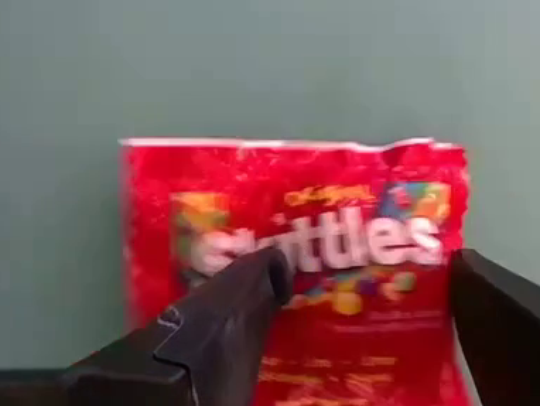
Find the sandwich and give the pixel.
This image doesn't seem to have a sandwich in it.
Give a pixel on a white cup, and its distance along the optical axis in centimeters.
I can't see the white cup here.
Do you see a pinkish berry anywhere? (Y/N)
N.
